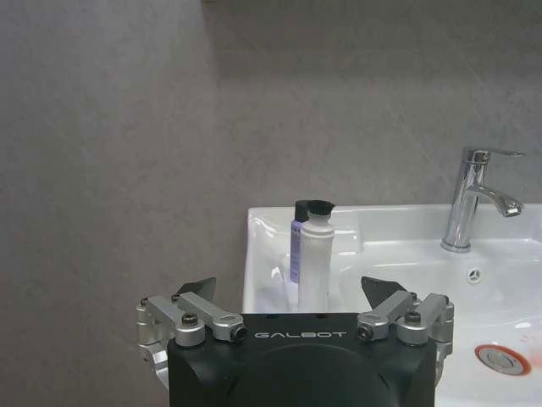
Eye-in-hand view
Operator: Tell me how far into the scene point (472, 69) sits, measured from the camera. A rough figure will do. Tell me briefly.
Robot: From the lens, point (472, 69) is about 59 cm away.
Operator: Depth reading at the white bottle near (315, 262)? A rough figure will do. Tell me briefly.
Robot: Measured from the camera, the white bottle near (315, 262) is 37 cm away.
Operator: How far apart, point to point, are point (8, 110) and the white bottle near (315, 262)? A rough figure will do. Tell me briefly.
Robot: The actual distance between point (8, 110) and the white bottle near (315, 262) is close to 57 cm.
